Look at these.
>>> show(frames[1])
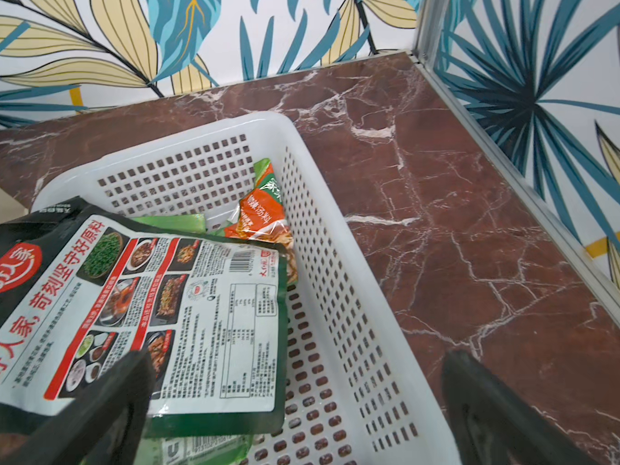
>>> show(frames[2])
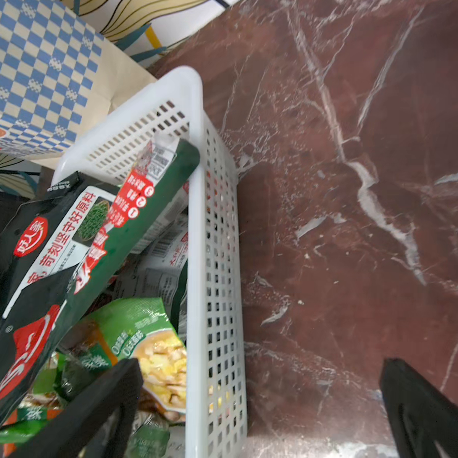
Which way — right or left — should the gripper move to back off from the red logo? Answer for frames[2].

Right

